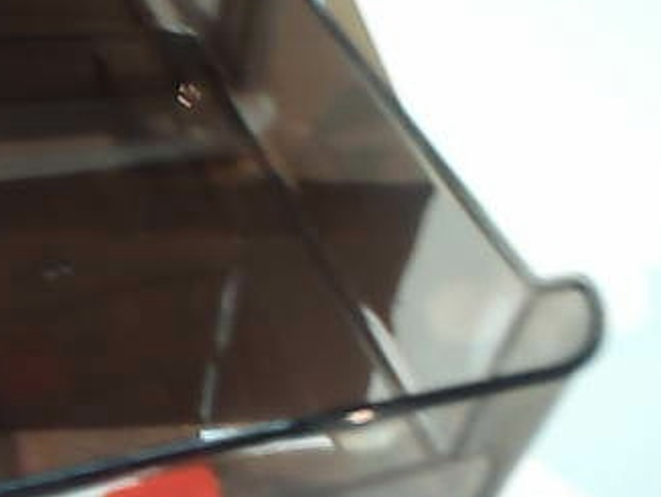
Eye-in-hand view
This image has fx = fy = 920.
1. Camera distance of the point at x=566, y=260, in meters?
Depth: 0.385 meters.
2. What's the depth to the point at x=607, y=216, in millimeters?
Close to 419 millimeters.
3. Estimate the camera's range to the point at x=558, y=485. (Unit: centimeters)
I'd say 28.8 centimeters.
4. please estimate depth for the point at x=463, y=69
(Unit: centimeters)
Estimated at 50.5 centimeters.
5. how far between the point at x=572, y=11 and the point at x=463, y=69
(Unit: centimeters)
Just about 13.9 centimeters.
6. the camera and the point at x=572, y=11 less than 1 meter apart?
Yes
